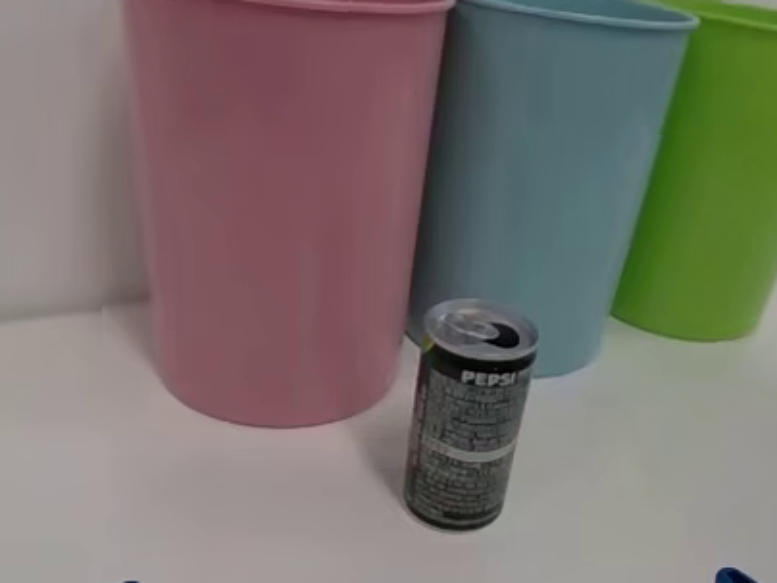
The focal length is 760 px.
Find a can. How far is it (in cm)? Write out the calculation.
Location: (474, 414)
Opposite edges: (451, 529), (485, 304)
Size in the image = √((485 − 451)² + (529 − 304)²) = 228 px
Real size ≈ 11.0 cm
Distance = focal length × real size / size in the image = 760 × 11.0 / 228 = 36.7 cm
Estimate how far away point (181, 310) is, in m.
0.404
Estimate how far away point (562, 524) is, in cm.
38.6
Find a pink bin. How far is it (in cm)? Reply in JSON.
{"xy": [277, 177], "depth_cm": 35.2}
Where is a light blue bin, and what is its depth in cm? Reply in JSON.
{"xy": [535, 162], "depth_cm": 42.5}
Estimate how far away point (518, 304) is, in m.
0.476
